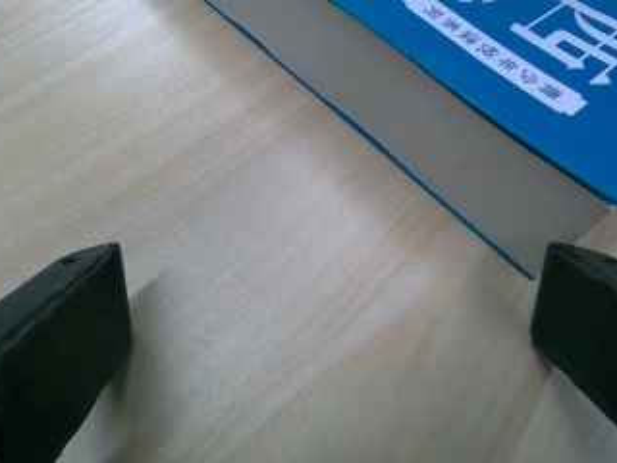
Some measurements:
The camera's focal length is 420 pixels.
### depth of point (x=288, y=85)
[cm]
It's 13.8 cm away.

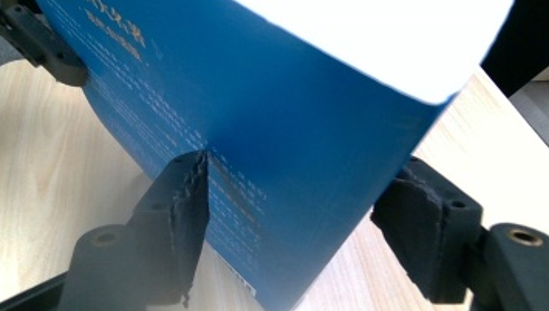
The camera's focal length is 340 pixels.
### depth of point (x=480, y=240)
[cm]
It's 7.2 cm away.

